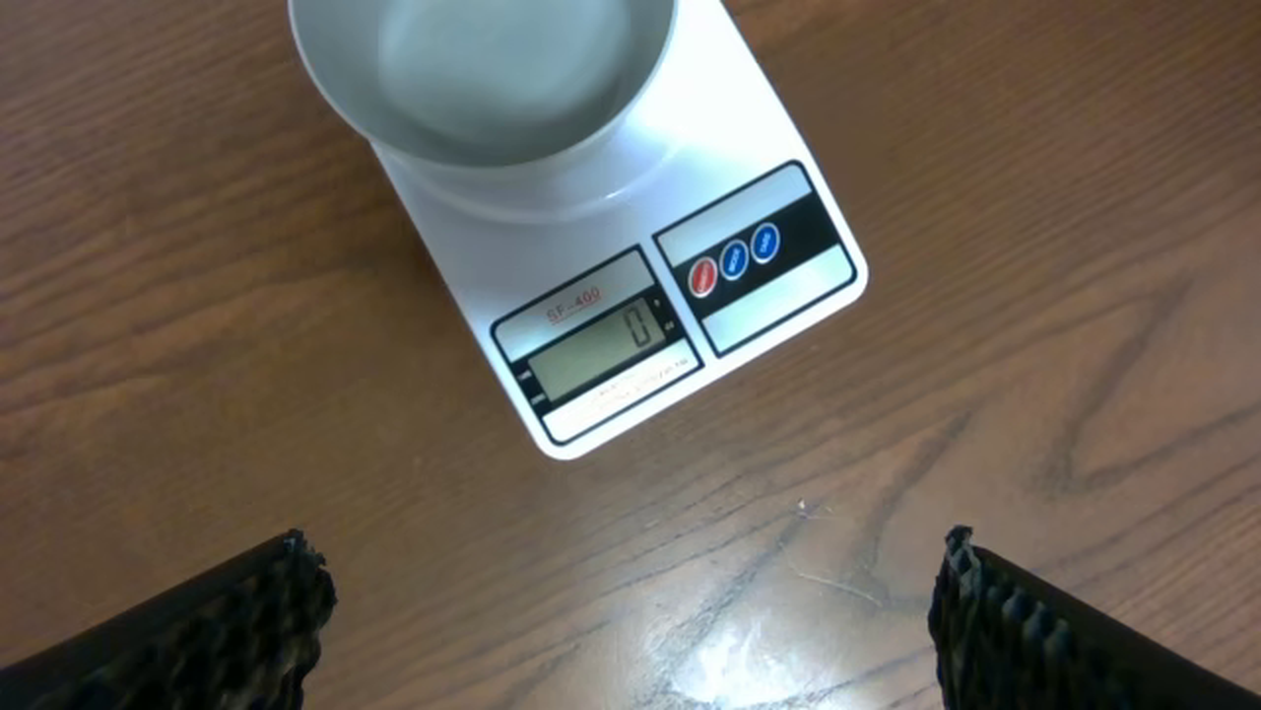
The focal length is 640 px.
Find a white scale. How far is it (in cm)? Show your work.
Position in the image: (637, 265)
Opposite edges: (464, 311), (796, 131)
Apparent size = sqrt((796 - 464)^2 + (311 - 131)^2) = 378 px
Actual size: about 14.9 cm
Depth = focal length * actual size / apparent size = 640 * 14.9 / 378 = 25.2 cm
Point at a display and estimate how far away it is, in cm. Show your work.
Position in the image: (623, 334)
Opposite edges: (538, 381), (653, 317)
Apparent size = sqrt((653 - 538)^2 + (381 - 317)^2) = 132 px
Actual size: about 5.1 cm
Depth = focal length * actual size / apparent size = 640 * 5.1 / 132 = 24.7 cm
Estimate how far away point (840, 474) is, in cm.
26.7
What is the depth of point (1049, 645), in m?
0.074
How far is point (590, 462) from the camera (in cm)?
26.5
